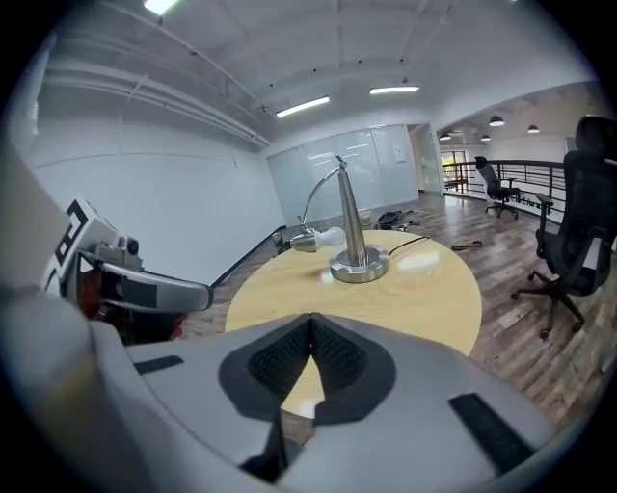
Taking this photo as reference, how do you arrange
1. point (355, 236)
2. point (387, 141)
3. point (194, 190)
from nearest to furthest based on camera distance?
point (355, 236), point (194, 190), point (387, 141)

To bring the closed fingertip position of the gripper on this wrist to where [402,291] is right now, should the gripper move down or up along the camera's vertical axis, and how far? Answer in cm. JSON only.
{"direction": "down", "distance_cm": 4.2}

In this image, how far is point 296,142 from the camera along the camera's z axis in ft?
12.976

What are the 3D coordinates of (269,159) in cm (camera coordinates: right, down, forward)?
(-130.9, -268.2, 425.3)

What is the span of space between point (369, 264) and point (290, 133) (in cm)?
497.1

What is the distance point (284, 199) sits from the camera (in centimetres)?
468.2

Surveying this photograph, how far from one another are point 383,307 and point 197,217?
271.1 centimetres

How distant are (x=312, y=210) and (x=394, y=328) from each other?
4625 mm

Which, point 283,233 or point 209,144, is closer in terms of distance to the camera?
point 209,144

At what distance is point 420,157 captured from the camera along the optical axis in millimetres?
3985

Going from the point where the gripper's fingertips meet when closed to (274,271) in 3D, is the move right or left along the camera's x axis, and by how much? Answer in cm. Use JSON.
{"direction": "left", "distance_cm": 11.1}

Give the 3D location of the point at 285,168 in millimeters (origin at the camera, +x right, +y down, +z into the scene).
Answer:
(-761, -2353, 4295)

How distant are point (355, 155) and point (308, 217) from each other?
2.433m

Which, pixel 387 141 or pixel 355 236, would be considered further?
pixel 387 141

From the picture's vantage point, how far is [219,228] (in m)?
2.442

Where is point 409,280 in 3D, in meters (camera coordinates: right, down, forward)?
(0.206, 0.081, 0.261)

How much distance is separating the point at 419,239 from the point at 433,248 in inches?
2.87

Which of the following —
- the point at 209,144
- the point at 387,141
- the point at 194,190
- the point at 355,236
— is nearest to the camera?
the point at 355,236

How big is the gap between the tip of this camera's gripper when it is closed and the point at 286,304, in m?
0.216

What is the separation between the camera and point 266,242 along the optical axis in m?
3.913

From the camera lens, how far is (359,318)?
222 millimetres

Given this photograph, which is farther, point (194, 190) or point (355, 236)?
point (194, 190)

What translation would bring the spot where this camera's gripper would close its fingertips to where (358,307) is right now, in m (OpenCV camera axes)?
(0.095, 0.068, 0.137)

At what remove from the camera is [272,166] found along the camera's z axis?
14.206ft

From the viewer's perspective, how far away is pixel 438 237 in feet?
5.383

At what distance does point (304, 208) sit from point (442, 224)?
12.303 feet

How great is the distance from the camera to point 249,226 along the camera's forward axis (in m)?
3.345
